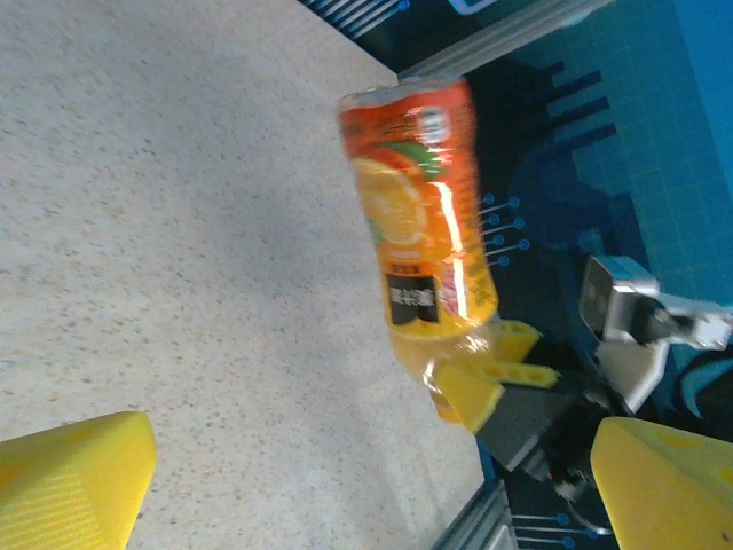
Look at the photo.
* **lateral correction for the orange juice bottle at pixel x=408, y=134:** Right
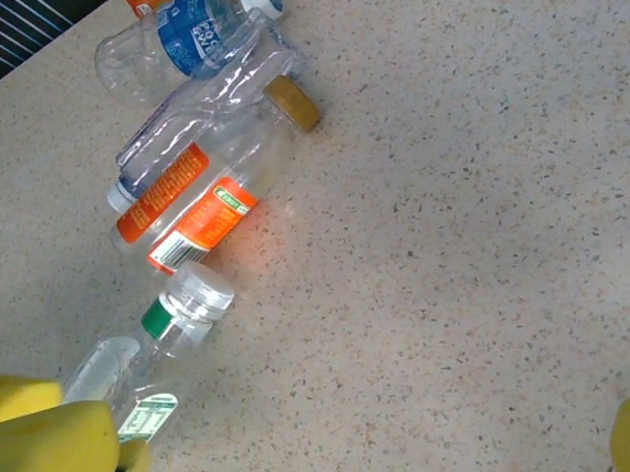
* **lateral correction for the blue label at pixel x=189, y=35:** Left
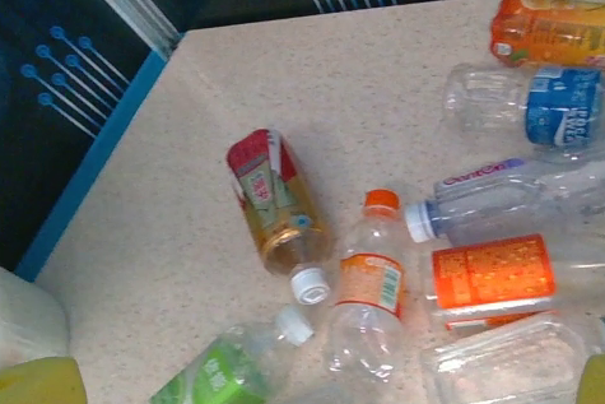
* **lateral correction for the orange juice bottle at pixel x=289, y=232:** Left
